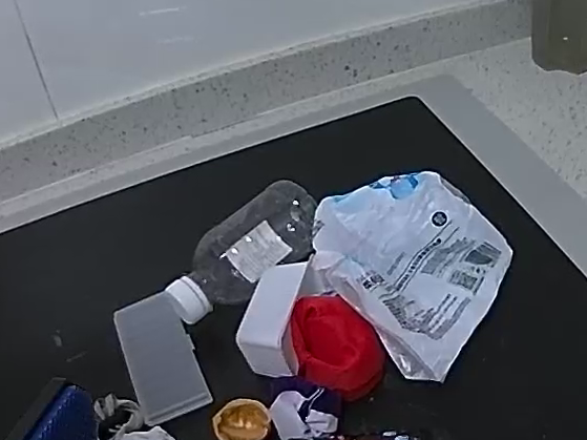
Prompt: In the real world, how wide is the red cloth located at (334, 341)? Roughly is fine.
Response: 66 millimeters.

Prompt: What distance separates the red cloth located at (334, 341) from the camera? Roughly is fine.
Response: 389 millimeters.

